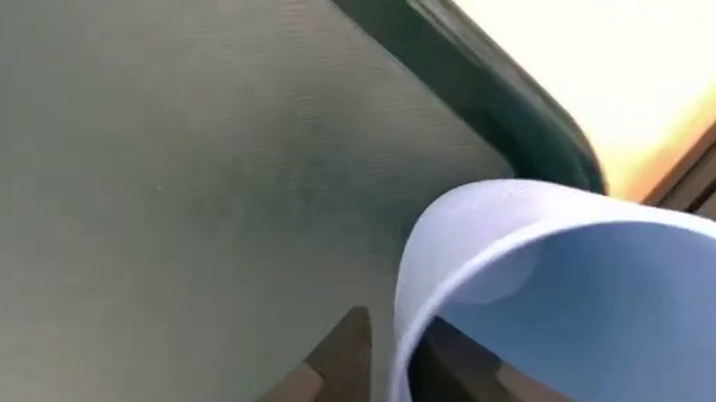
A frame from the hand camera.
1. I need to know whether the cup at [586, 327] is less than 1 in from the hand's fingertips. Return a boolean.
False
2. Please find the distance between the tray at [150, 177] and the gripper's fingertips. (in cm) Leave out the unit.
11.0
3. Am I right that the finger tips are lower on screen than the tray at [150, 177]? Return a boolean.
True
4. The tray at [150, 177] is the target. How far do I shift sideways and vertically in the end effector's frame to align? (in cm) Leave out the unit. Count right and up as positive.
-8.3, 2.1
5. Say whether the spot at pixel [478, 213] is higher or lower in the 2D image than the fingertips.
Higher
